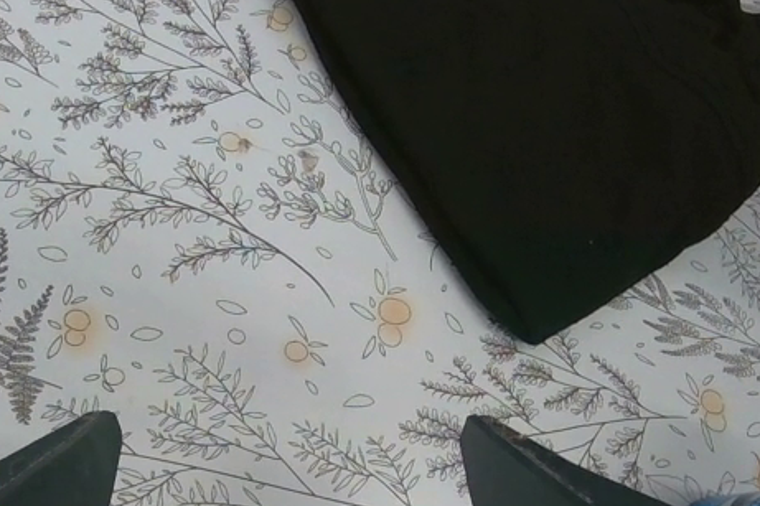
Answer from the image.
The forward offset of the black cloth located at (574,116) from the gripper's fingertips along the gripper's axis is 164 mm.
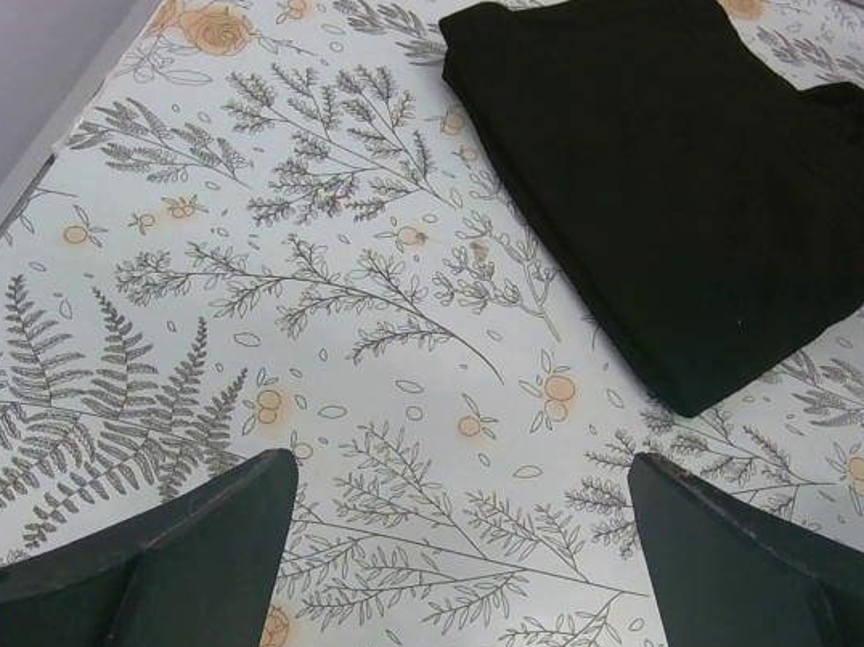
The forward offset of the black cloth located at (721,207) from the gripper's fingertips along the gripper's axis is 164 mm.
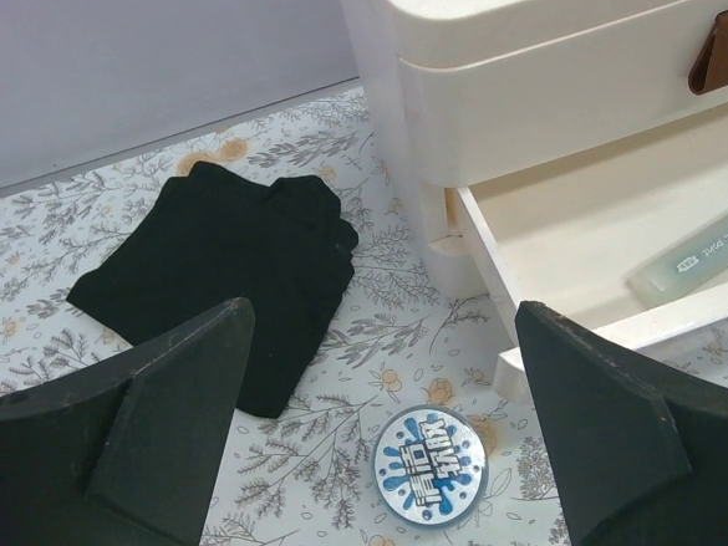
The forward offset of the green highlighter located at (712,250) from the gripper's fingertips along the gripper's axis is 90 mm.
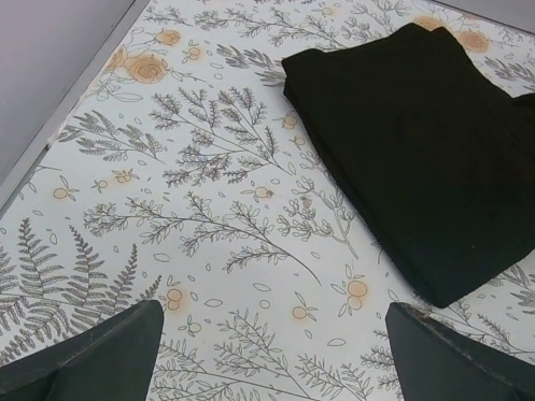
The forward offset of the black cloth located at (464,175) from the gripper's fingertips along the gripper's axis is 155 mm.
